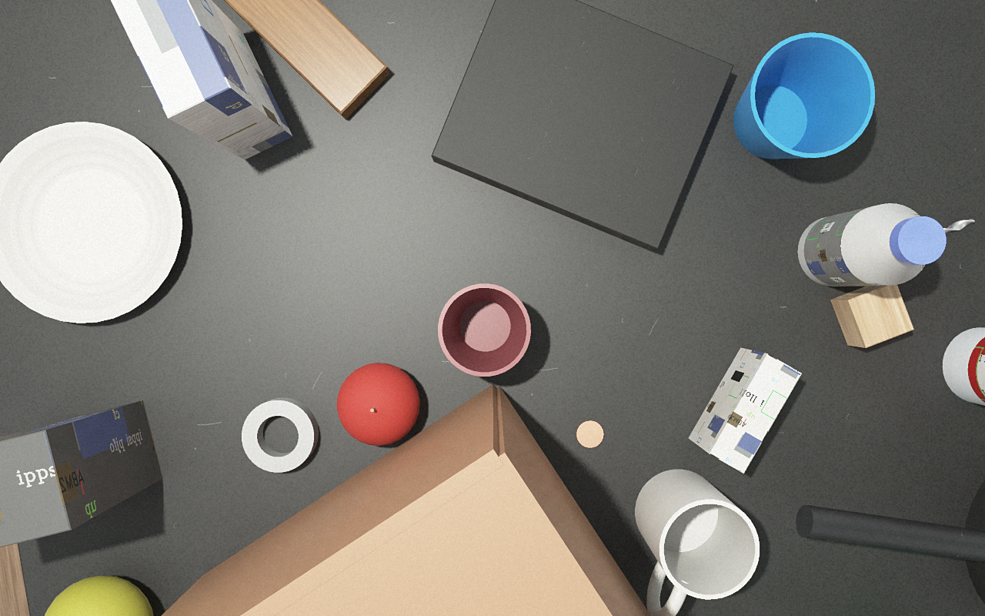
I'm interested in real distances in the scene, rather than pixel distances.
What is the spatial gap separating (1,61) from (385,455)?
43.1 centimetres

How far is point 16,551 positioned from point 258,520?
2.837ft

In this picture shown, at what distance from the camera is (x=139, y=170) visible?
2.410ft

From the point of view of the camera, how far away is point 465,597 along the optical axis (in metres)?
0.439

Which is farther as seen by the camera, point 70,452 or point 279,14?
point 279,14

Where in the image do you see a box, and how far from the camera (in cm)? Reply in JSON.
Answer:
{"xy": [582, 115], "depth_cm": 71.3}

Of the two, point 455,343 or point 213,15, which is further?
point 455,343

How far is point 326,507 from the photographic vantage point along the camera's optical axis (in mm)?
650

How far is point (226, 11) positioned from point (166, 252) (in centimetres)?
19.4

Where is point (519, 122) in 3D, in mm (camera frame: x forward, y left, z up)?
(713, -20, 139)

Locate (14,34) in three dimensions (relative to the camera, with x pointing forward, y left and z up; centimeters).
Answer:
(74.5, 37.4, 21.4)

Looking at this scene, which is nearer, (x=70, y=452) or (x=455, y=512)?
(x=455, y=512)

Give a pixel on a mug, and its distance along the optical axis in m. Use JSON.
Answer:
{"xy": [694, 540], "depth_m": 0.747}

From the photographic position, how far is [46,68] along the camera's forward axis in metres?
0.745

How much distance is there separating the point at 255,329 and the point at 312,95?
0.189 m

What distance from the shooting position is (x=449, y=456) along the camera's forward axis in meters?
0.508

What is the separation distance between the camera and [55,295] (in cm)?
73.4

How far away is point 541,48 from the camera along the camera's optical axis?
0.712 metres

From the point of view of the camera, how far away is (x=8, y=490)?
1.924ft
